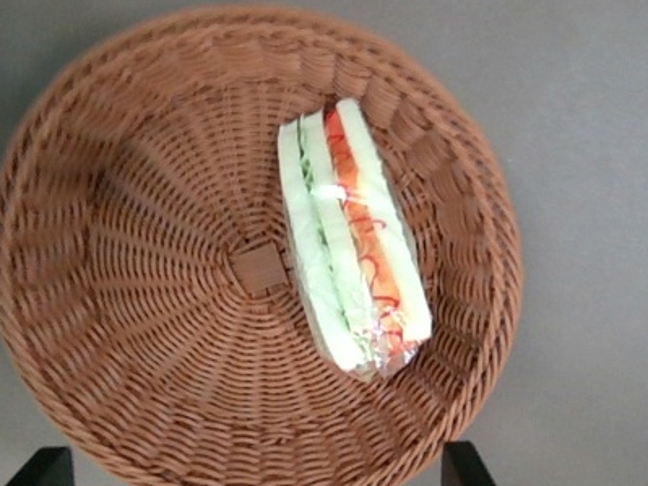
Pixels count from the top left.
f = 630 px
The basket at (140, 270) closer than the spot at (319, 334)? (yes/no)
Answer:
no
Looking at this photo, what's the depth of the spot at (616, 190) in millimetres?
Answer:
374 millimetres or so.
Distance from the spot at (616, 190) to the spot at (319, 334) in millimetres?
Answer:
About 212 millimetres.
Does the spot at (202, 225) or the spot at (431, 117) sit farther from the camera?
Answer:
Probably the spot at (202, 225).
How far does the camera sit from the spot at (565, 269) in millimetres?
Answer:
Its depth is about 387 millimetres.
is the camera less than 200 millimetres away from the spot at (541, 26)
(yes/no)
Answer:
no
